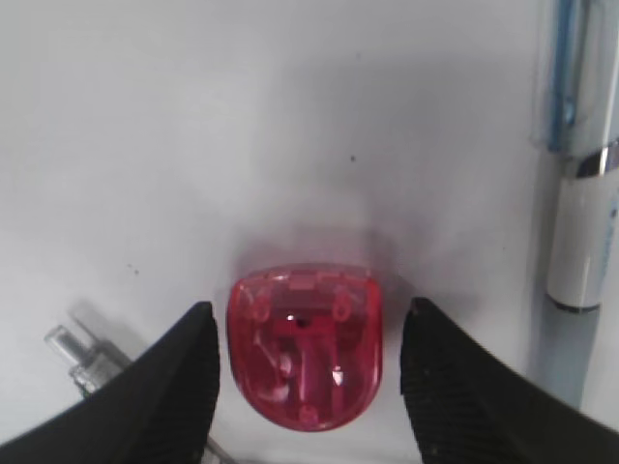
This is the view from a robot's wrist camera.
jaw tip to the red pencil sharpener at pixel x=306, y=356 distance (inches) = 0.5
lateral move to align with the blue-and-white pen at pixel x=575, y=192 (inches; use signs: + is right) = 2.2
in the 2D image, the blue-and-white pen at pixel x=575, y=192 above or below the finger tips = above
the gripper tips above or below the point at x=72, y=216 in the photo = below
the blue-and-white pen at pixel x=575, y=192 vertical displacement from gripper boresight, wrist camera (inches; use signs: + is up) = 1.4
